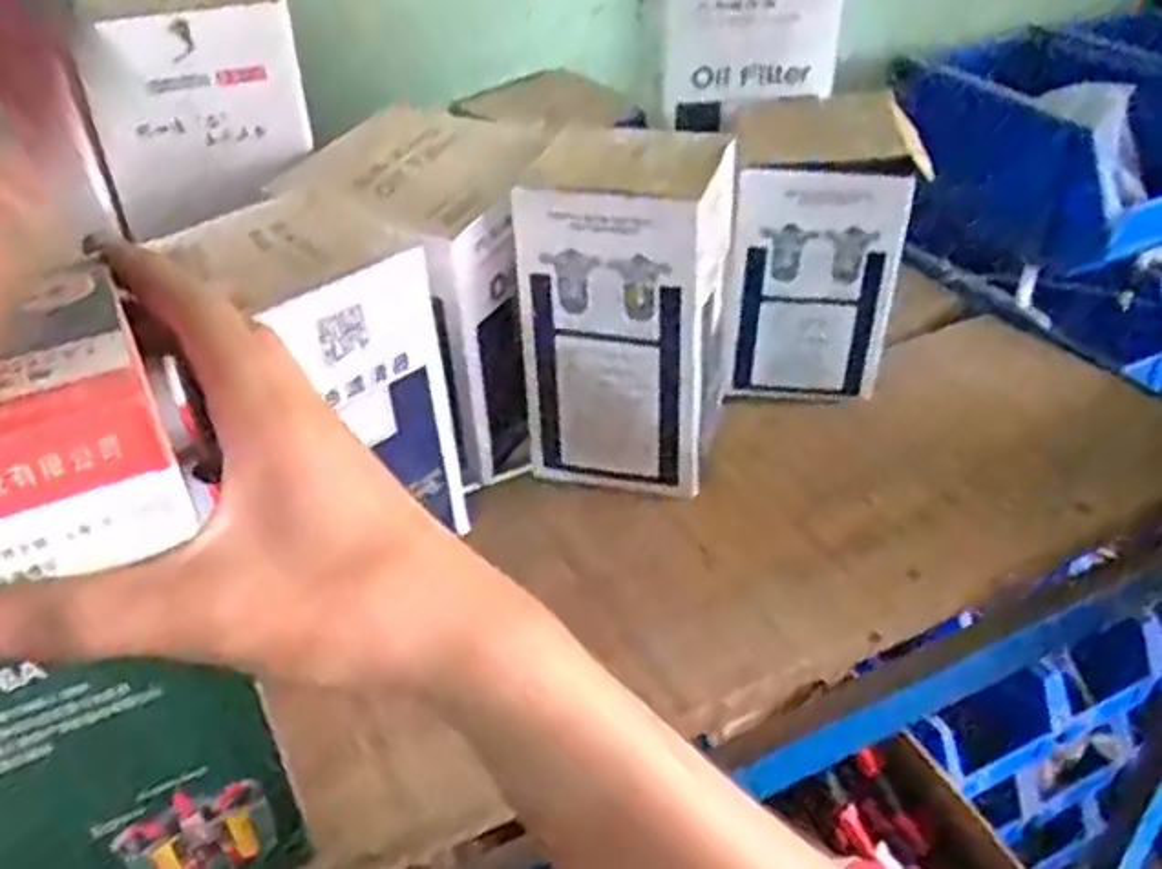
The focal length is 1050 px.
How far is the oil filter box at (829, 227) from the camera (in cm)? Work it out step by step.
Edge pixels: (835, 95), (823, 401)
True span: about 16.8 cm
Apparent span = sqrt((835 - 823)^2 + (401 - 95)^2) = 306 px
Depth = focal length * true span / apparent span = 1050 * 16.8 / 306 = 57.6 cm
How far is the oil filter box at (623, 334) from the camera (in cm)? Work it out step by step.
Edge pixels: (628, 128), (602, 487)
True span: about 17.7 cm
Apparent span = sqrt((628 - 602)^2 + (487 - 128)^2) = 360 px
Depth = focal length * true span / apparent span = 1050 * 17.7 / 360 = 51.6 cm
